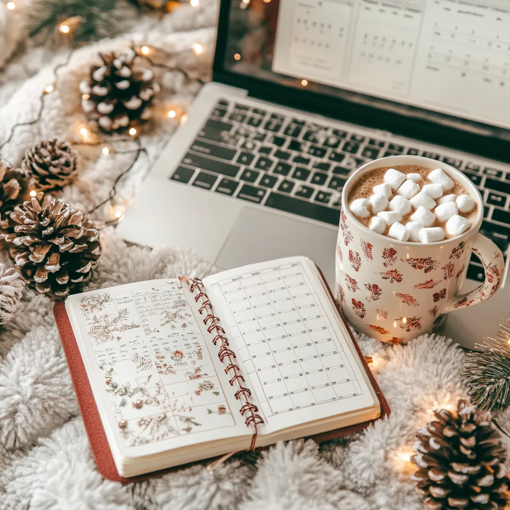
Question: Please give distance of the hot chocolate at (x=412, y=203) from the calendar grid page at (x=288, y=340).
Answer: 125 millimeters

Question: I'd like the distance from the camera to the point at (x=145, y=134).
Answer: 811 millimeters

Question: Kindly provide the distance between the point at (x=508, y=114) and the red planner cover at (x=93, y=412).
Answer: 408 millimeters

